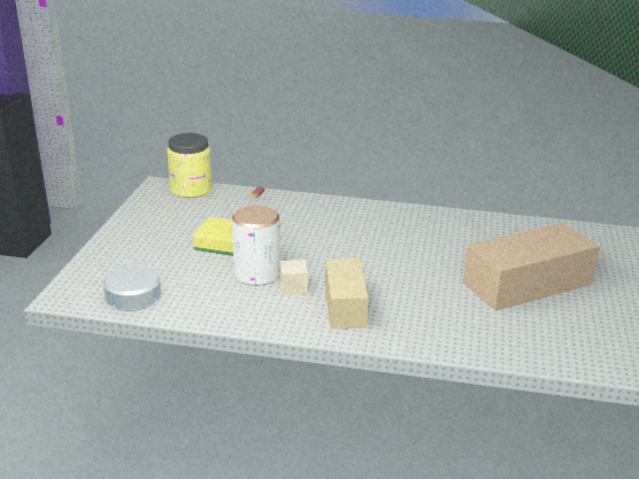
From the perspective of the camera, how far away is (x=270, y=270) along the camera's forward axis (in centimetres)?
131.9

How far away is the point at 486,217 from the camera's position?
155.5 cm

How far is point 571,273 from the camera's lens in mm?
1314

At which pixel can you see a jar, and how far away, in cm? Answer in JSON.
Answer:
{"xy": [190, 165], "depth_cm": 156.5}

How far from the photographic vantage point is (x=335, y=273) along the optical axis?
1.258 meters

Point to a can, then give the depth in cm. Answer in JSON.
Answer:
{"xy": [255, 245], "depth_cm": 128.8}

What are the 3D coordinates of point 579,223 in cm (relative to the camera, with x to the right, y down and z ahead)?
(48.7, -3.0, 154.2)

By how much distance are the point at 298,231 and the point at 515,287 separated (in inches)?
16.35

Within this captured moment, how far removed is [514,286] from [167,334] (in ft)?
1.737

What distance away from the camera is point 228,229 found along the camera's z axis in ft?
4.695

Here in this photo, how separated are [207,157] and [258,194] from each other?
4.65 inches

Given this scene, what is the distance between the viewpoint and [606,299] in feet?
4.302

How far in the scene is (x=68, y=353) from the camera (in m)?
2.265

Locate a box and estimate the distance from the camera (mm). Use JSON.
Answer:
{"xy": [530, 265], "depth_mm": 1263}

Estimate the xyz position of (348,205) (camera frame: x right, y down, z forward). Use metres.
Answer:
(0.056, -0.066, 1.590)

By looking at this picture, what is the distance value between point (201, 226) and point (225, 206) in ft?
0.482

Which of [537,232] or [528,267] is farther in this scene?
[537,232]

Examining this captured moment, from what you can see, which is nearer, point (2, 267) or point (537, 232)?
point (537, 232)

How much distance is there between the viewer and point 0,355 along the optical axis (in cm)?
225.2

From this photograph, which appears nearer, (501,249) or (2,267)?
(501,249)
